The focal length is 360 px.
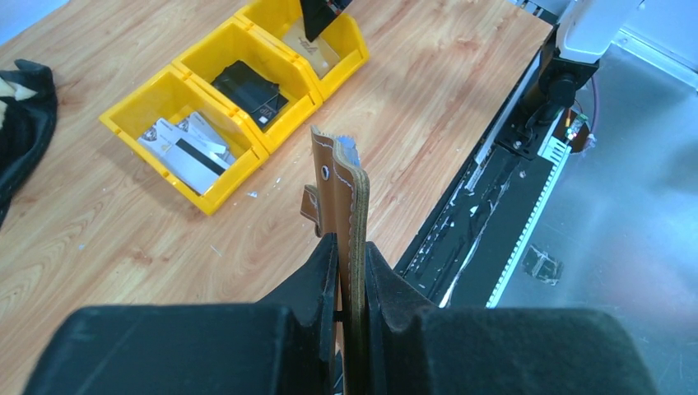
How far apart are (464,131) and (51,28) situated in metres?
0.701

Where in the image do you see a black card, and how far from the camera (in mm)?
[251,86], 560 mm

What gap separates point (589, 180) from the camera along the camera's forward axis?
0.582 m

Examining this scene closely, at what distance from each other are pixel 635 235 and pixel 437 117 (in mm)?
363

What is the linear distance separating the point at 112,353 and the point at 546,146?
67.2 centimetres

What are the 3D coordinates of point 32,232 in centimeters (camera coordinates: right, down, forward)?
(-42.8, 4.1, 46.6)

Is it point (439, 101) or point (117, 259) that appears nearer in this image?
point (117, 259)

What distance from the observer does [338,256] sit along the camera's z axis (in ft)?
0.387

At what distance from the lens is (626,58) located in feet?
2.258

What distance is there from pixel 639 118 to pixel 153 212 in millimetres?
828

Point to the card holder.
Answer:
[337,193]

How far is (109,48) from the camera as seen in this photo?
0.576m

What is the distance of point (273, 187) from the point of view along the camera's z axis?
1.711ft

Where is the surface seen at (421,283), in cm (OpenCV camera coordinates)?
(9.1, 11.4, 49.5)

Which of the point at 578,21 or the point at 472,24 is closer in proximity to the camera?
the point at 578,21

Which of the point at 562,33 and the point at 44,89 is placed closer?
the point at 562,33

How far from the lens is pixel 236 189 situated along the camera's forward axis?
0.515 meters

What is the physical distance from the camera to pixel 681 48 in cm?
68.5

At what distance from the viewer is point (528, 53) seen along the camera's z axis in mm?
666
